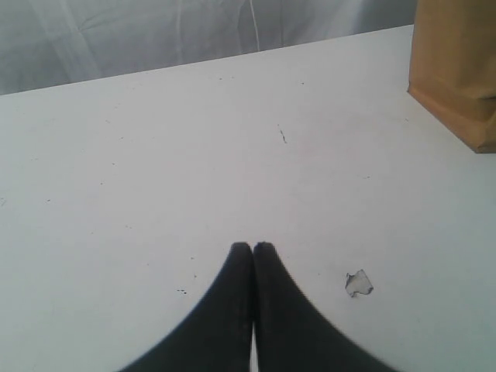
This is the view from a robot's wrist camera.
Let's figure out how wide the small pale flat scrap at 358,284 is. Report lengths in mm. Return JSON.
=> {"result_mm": 19}
